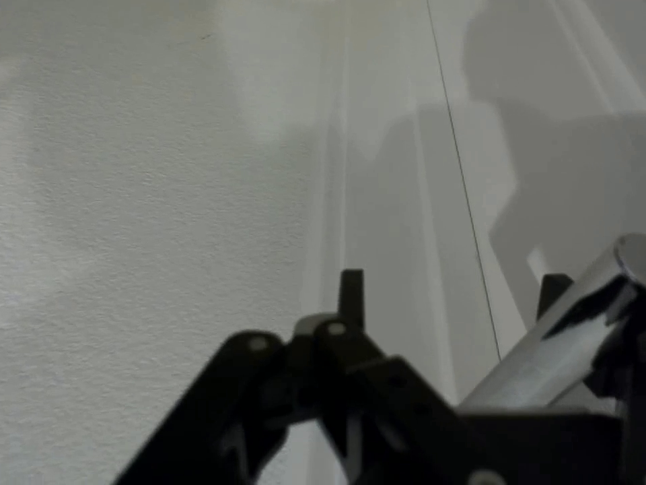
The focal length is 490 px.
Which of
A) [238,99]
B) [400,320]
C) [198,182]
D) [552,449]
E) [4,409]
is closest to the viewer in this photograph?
[552,449]

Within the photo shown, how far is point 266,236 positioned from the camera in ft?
1.532

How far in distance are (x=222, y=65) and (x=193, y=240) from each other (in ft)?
0.938

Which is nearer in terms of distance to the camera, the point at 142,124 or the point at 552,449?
the point at 552,449

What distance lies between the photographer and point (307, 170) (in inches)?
21.01

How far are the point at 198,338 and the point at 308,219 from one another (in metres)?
0.160

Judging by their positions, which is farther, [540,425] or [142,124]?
[142,124]

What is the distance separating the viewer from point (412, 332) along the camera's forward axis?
0.395 meters

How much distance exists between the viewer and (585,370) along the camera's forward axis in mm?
128

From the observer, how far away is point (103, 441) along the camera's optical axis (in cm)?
33.6

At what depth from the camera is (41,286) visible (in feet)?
1.307

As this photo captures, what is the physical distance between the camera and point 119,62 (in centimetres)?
59.4

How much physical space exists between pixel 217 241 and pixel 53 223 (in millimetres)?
134

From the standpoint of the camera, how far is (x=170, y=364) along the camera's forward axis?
1.236 ft

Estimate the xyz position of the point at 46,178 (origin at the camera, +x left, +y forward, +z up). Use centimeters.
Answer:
(24.8, 46.6, 5.8)

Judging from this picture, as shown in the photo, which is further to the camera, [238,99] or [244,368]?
[238,99]

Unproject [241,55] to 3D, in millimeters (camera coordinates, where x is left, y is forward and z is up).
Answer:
(106, 656, 244)

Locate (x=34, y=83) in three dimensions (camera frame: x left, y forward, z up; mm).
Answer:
(300, 542, 167)

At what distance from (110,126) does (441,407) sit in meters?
0.518

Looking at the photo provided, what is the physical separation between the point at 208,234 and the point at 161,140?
0.134 meters

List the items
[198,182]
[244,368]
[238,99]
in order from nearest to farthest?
[244,368] → [198,182] → [238,99]

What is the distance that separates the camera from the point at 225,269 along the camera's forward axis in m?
0.437

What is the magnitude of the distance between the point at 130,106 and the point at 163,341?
0.944 feet
